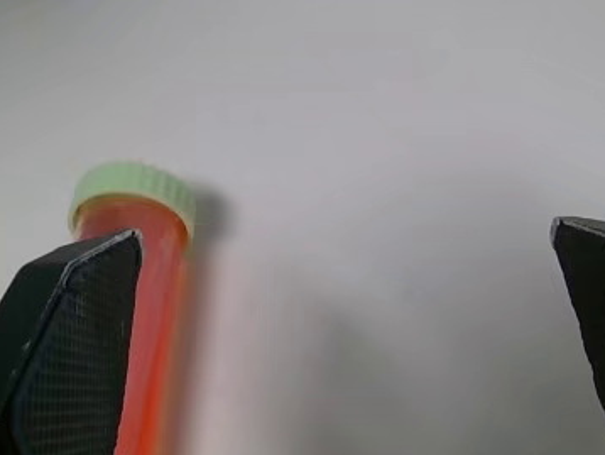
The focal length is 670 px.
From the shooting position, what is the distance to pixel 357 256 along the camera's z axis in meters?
0.196

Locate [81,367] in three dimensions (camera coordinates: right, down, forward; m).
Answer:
(-0.025, 0.016, 0.075)

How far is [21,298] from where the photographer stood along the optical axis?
71mm

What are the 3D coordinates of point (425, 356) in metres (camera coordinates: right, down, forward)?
(0.032, 0.034, 0.175)

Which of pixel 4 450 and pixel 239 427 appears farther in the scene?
pixel 239 427

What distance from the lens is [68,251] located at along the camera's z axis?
0.084 m

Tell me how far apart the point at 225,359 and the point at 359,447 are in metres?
0.042

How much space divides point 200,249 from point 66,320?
0.416ft

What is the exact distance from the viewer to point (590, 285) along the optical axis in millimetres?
91

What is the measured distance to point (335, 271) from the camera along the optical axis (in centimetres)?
19.3

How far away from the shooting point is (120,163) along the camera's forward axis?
0.601 ft

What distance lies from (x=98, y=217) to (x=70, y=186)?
0.138 ft

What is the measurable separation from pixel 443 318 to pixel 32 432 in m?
0.134

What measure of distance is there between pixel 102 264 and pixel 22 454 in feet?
0.095

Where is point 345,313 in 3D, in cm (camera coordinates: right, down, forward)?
(1.2, 2.4, 18.5)

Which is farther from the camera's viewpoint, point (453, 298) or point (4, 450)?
point (453, 298)

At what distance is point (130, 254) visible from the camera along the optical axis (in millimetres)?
98

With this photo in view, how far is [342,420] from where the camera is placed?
6.55 inches

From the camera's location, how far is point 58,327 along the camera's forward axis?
0.070m

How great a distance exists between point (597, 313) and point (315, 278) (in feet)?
0.357
